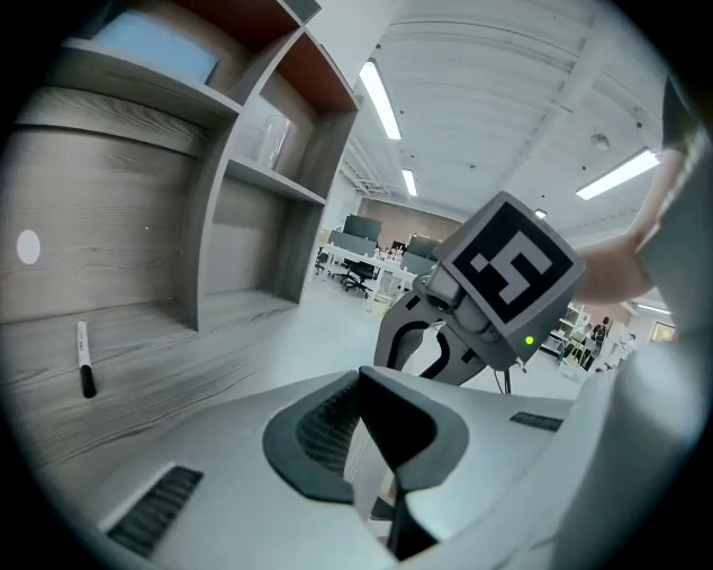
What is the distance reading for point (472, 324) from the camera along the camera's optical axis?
0.11 m

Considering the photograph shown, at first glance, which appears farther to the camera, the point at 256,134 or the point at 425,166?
the point at 425,166

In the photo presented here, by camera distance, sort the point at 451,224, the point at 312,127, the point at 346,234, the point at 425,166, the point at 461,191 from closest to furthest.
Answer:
1. the point at 312,127
2. the point at 346,234
3. the point at 425,166
4. the point at 461,191
5. the point at 451,224

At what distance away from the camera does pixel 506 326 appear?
0.08 metres

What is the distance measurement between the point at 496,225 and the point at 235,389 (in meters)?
0.29

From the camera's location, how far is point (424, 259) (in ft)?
6.97

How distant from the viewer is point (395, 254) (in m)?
2.41

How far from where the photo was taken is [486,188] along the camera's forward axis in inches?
103.12

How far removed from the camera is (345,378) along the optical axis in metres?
0.10

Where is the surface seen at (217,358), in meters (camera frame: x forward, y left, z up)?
(0.188, 0.193, -0.103)

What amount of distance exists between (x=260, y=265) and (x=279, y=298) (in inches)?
4.09

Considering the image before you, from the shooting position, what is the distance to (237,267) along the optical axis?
36.5cm

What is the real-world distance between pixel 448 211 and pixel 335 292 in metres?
3.69

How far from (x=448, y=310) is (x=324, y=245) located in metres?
2.65

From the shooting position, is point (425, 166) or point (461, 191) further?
point (461, 191)

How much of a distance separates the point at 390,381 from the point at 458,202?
5045mm

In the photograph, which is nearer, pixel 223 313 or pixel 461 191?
pixel 223 313

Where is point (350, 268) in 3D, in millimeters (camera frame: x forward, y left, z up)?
(3186, 118, 320)

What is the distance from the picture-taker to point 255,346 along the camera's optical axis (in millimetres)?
242

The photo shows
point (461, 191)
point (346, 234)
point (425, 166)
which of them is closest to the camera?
point (346, 234)

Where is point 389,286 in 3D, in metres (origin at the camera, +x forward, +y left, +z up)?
(2.561, -0.506, -0.017)

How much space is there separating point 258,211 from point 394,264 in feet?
6.95

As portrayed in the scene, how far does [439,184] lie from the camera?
3323 mm
